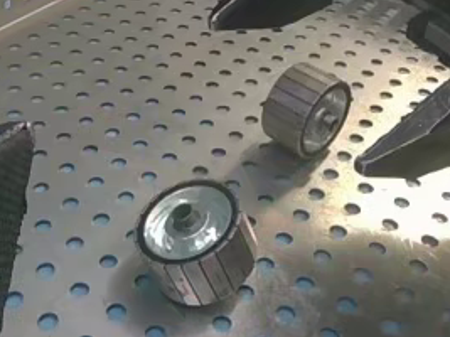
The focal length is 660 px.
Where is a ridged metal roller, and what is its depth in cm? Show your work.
Pixel: (307, 105)
Opposite edges: (284, 145), (327, 73)
Span in pixels = √((327 − 284)² + (145 − 73)²) = 84 px
True span ≈ 3.4 cm
Depth = focal length × true span / span in pixels = 660 × 3.4 / 84 = 26.7 cm
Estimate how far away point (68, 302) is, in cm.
20.7
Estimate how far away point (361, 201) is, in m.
0.256
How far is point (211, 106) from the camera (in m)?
0.307
